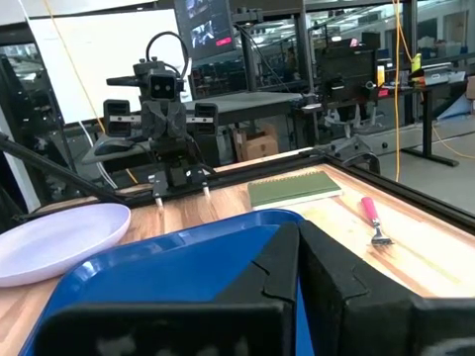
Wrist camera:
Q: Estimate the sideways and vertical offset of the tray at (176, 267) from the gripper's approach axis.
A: 143 millimeters left and 225 millimeters down
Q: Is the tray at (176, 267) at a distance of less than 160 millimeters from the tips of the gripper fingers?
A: no
